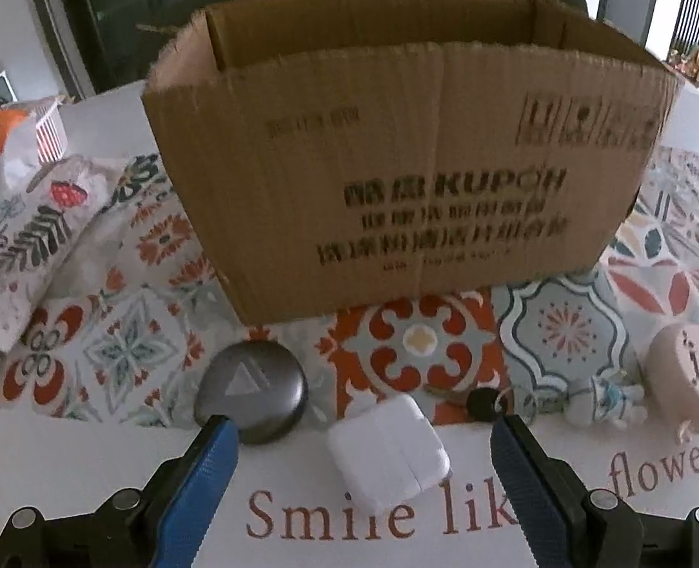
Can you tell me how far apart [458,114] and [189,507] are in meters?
0.15

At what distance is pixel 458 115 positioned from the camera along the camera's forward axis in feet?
0.44

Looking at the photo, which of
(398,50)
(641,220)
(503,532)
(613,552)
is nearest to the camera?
(613,552)

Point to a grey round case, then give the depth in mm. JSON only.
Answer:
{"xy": [253, 385], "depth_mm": 179}

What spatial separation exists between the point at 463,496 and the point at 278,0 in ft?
0.98

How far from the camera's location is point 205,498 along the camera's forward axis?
3.01 inches

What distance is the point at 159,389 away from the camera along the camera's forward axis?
0.21 metres

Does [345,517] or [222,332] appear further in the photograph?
[222,332]

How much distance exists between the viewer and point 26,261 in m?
0.24

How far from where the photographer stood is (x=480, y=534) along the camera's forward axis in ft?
0.49

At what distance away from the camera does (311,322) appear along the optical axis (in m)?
0.23

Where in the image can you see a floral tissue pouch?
(22, 238)

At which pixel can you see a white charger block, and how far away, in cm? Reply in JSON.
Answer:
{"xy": [389, 458], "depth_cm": 15.2}

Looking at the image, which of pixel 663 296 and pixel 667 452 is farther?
pixel 663 296

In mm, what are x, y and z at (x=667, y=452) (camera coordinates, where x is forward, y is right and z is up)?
(157, 181, -92)

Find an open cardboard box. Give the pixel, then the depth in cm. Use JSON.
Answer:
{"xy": [406, 149], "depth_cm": 14.5}

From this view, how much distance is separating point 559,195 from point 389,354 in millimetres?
123

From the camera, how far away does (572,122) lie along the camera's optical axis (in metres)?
0.14

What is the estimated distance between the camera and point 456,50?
0.11 meters

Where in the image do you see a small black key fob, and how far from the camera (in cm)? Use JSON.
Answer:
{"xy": [484, 403], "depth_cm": 18.7}

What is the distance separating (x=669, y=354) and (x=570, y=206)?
9.9 centimetres

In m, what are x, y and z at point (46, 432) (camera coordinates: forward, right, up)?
(0.194, -0.205, -0.093)

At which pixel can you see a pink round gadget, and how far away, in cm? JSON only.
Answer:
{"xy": [689, 376], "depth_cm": 14.6}
